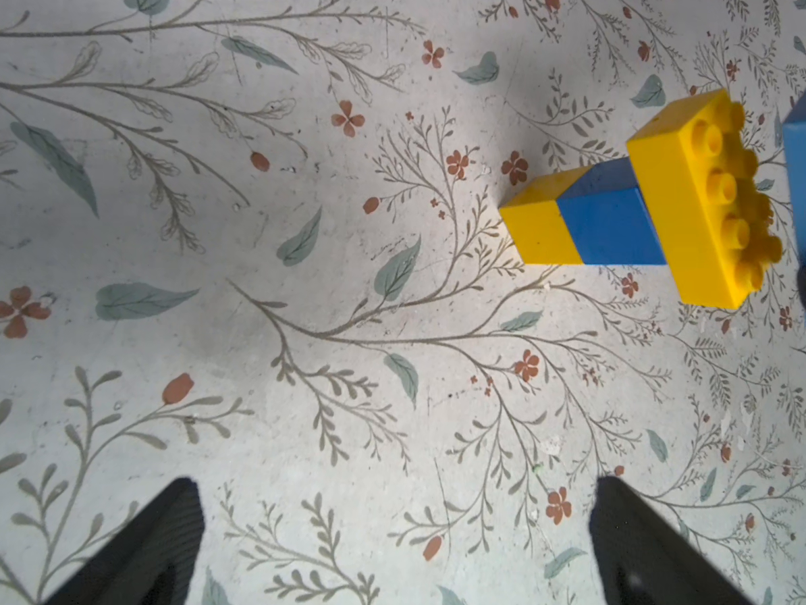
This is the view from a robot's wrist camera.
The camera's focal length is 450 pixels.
<question>If I slice the image with a vertical cut through the gripper, which piece, left or right, would not contain the blue toy block at (603,206)?</question>
<answer>left</answer>
<question>If the photo were rotated 180 degrees, which side would the yellow brick at (692,162) end up on, right or left?</question>
<answer>left</answer>
